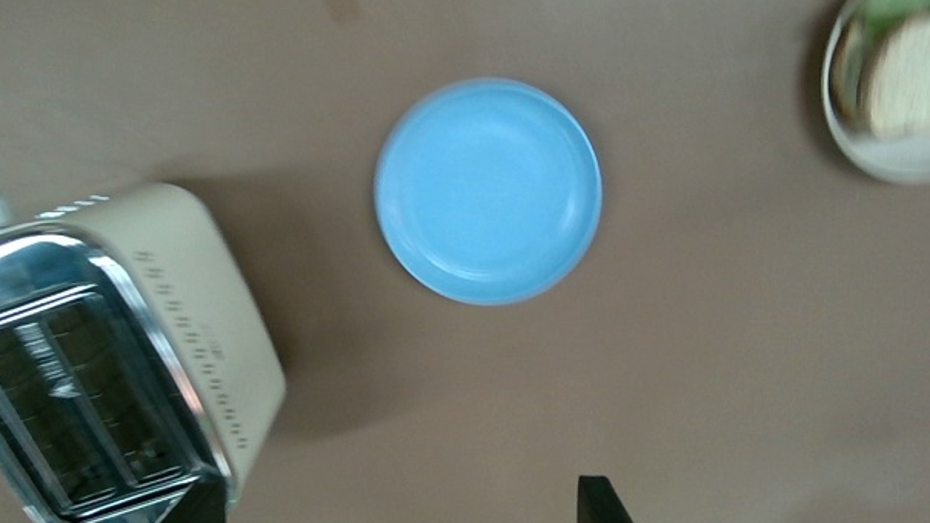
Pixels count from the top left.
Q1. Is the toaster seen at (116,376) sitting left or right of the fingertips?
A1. Left.

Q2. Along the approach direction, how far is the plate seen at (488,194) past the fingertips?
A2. Around 38.9 centimetres.

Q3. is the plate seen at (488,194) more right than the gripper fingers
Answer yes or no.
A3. Yes.

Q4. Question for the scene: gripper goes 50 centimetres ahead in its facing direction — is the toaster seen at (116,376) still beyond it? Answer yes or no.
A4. No.

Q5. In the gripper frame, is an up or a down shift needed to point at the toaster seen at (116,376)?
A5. Down.

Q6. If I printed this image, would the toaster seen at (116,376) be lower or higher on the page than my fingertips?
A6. Higher.

